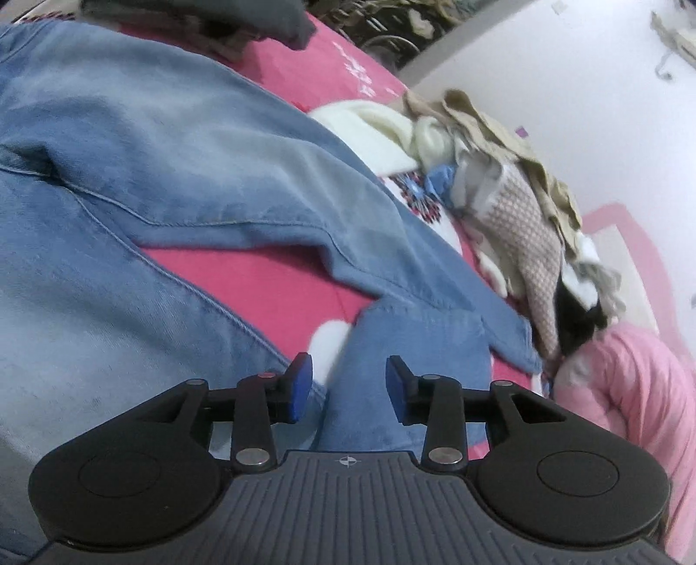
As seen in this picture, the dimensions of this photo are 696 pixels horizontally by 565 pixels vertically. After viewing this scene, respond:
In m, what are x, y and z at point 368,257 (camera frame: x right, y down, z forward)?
(0.017, -0.028, 0.301)

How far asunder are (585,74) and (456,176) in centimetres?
181.6

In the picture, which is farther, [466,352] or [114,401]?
[466,352]

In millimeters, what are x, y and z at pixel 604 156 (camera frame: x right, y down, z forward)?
(1461, -750, 1329)

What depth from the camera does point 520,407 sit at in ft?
0.277

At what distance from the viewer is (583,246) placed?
547mm

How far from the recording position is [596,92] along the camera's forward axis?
127.9 cm

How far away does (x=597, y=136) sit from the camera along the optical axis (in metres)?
1.354

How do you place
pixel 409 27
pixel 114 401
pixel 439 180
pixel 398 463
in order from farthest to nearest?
pixel 409 27 → pixel 439 180 → pixel 114 401 → pixel 398 463

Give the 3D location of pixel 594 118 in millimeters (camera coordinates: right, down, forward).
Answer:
(1479, -1021, 1350)

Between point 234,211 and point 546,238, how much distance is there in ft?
1.679

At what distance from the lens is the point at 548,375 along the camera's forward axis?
22.92 inches

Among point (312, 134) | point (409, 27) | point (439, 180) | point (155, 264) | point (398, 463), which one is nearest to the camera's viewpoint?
point (398, 463)

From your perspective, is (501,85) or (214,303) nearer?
(214,303)

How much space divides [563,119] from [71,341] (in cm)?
222.0

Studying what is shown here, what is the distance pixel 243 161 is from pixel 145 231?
3.89 inches

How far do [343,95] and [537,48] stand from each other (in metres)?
1.712

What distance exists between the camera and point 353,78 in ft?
1.695

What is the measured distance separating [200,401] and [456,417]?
0.232ft

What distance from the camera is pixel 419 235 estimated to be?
39.9cm

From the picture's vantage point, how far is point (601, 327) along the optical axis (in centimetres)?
55.7

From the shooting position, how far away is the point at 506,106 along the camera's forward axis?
5.056ft

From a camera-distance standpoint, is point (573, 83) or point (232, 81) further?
point (573, 83)
